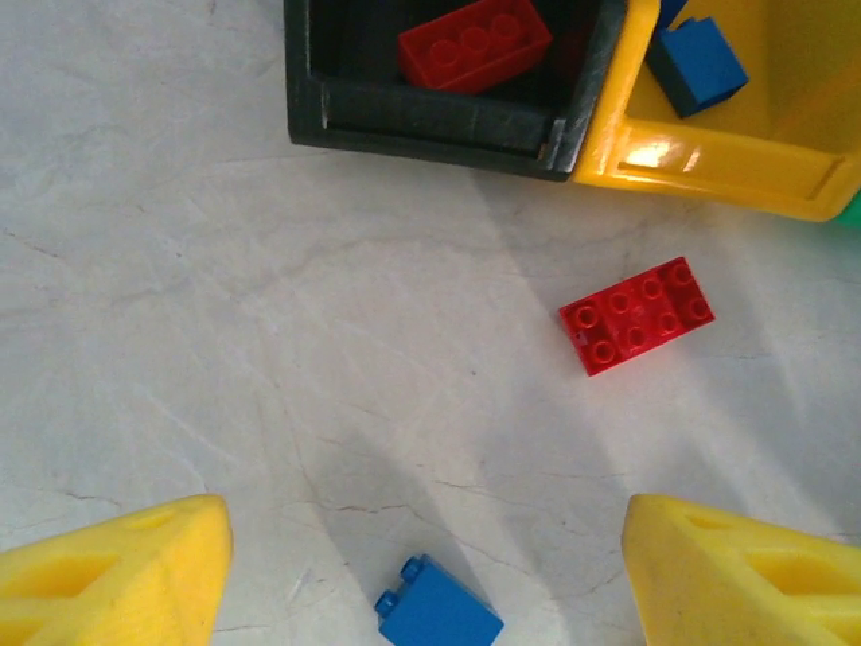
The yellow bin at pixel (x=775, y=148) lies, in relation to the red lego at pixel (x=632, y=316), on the right side of it in the image.
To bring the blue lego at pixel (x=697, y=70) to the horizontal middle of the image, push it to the left.
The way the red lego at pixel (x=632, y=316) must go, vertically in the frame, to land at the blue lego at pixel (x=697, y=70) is up.
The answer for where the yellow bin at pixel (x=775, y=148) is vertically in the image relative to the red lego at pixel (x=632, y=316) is up.
